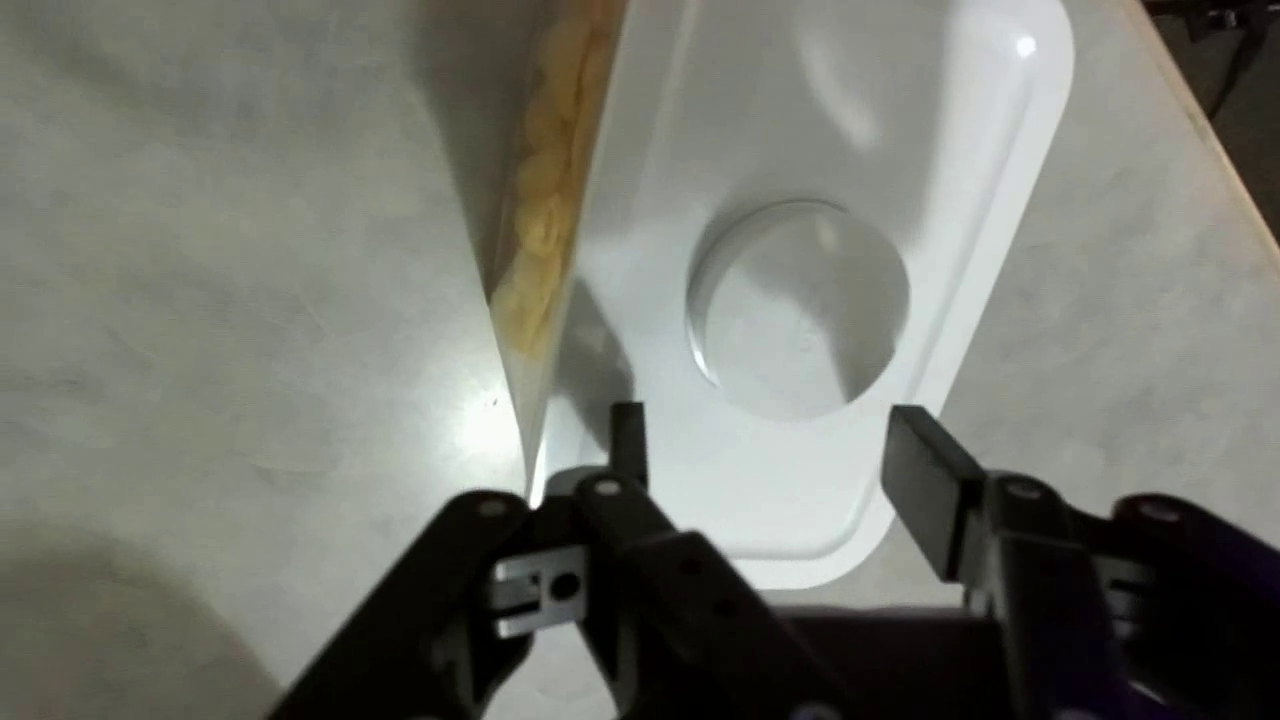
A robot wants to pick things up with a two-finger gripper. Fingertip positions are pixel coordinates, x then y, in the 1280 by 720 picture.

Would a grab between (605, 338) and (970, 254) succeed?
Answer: Yes

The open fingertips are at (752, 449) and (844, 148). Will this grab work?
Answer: No

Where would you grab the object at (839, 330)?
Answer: [[638, 347], [941, 316]]

